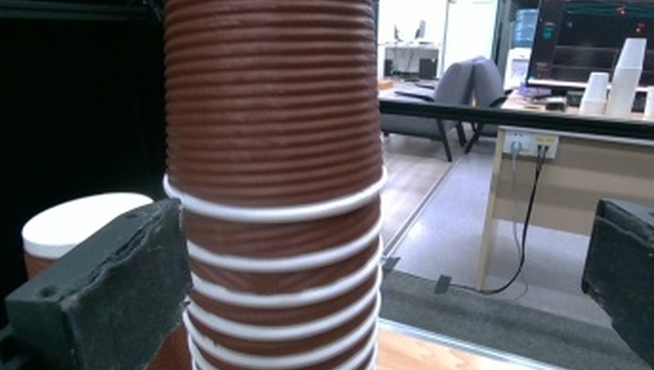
How much distance separates the camera from the surface at (492, 41) (mm)? Roughly is fine. Leave out the unit.

4540

please estimate depth for the surface at (16, 256)
Report lengths in mm. Roughly is fine. Leave out the unit.

1066

Of the surface at (56, 98) and the surface at (227, 39), is the latter farther from the camera? (yes/no)

No

Depth estimate for the surface at (428, 123), please. Report lengths in mm. Roughly is fine. Leave out the unit.

3336

